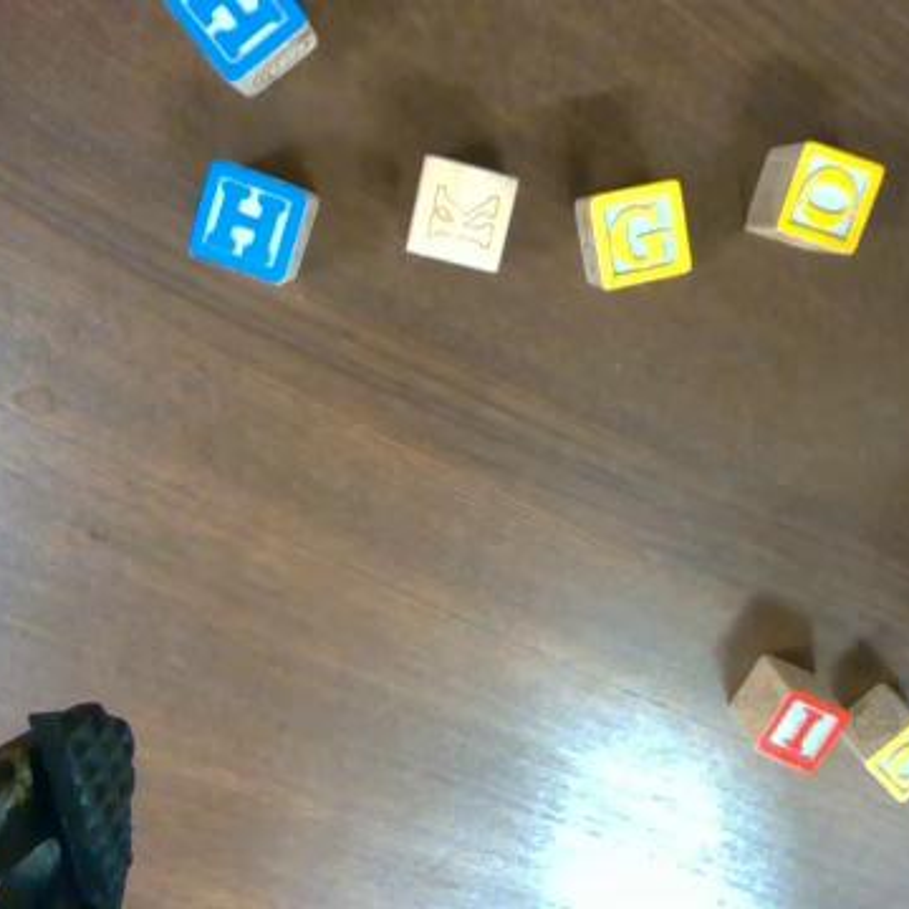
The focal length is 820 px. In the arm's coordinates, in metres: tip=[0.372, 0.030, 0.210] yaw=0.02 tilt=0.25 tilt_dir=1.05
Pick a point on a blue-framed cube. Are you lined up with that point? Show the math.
Blue-framed cube: pixel (251, 36)
Spot straight below the gripper: (460, 403)
Offset right in the picture ~ -0.062 m
Offset up in the picture ~ 0.116 m
Picture right, in the arm's axes = (cos(yaw), sin(yaw)) = (cos(0.02), sin(0.02)) = (1.000, 0.020)
Picture up, in the arm's axes = (-sin(yaw), cos(yaw)) = (-0.020, 1.000)
Move = offset right * picture right + offset up * picture up = -0.062 * (1.000, 0.020) + 0.116 * (-0.020, 1.000) = (-0.064, 0.115) m
Target = tip + move = (0.372, 0.030) + (-0.064, 0.115) = (0.308, 0.145) m
Distance to move = sqrt((-0.064)**2 + 0.115**2) = 0.132 m
Lined up (within 0.02 m)? 0.132 >= 0.02, so no
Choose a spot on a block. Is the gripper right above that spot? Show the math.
Block: pixel (258, 213)
Spot straight below the gripper: (460, 403)
Offset right in the picture ~ -0.063 m
Offset up in the picture ~ 0.065 m
Picture right, in the arm's axes = (cos(yaw), sin(yaw)) = (cos(0.02), sin(0.02)) = (1.000, 0.020)
Picture up, in the arm's axes = (-sin(yaw), cos(yaw)) = (-0.020, 1.000)
Move = offset right * picture right + offset up * picture up = -0.063 * (1.000, 0.020) + 0.065 * (-0.020, 1.000) = (-0.064, 0.064) m
Target = tip + move = (0.372, 0.030) + (-0.064, 0.064) = (0.308, 0.094) m
Distance to move = sqrt((-0.064)**2 + 0.064**2) = 0.091 m
Lined up (within 0.02 m)? 0.091 >= 0.02, so no
